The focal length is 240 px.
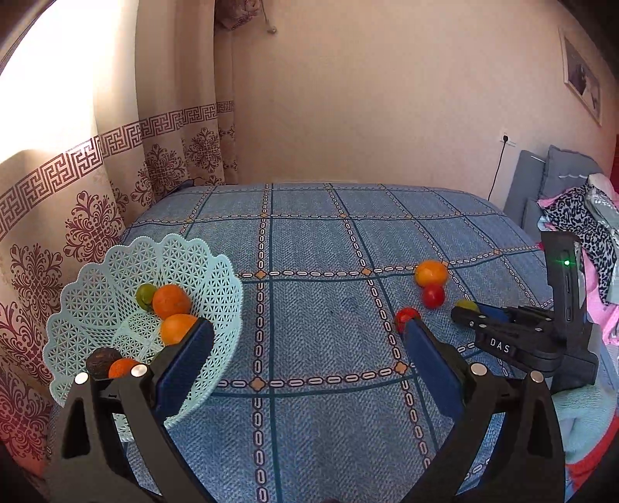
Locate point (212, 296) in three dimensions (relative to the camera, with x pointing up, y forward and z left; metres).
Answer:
(-0.042, 0.216, 0.091)

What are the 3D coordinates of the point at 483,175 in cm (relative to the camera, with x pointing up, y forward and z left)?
(46.8, 108.0, -105.6)

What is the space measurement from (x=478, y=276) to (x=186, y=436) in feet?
1.29

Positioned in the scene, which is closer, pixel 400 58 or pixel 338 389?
pixel 338 389

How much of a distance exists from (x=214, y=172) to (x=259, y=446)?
2.393ft

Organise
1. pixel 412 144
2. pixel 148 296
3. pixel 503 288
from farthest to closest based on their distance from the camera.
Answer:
pixel 412 144 > pixel 503 288 > pixel 148 296

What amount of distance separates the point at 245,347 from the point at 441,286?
0.22 m

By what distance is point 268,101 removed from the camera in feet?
2.87

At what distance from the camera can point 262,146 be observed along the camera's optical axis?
3.280ft

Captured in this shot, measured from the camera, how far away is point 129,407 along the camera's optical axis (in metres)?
0.04

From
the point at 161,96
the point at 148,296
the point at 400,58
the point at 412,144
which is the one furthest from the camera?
the point at 412,144

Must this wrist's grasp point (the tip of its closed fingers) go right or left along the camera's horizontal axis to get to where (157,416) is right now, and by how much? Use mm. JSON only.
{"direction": "left", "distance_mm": 44}

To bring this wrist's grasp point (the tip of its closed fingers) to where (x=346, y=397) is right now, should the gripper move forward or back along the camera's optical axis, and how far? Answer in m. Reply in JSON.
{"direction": "forward", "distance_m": 0.037}

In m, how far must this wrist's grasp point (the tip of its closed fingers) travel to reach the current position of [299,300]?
0.12

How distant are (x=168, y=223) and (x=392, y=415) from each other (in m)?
0.40

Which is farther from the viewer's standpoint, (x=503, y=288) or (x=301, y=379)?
(x=503, y=288)

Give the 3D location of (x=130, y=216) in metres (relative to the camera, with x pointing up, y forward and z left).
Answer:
(0.075, 0.381, 0.356)

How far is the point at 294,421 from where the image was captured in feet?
0.49

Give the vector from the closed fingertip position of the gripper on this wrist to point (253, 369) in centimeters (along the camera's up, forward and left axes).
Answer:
(-6.3, 5.2, 4.5)

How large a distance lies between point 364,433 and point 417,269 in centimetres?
19.5

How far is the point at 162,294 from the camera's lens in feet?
0.64

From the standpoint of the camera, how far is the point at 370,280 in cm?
27.7

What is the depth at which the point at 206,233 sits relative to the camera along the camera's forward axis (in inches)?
12.68

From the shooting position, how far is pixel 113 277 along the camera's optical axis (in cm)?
20.7

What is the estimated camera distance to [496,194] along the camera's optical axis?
114.9cm

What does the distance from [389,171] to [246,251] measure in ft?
3.33

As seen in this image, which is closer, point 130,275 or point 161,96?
point 130,275
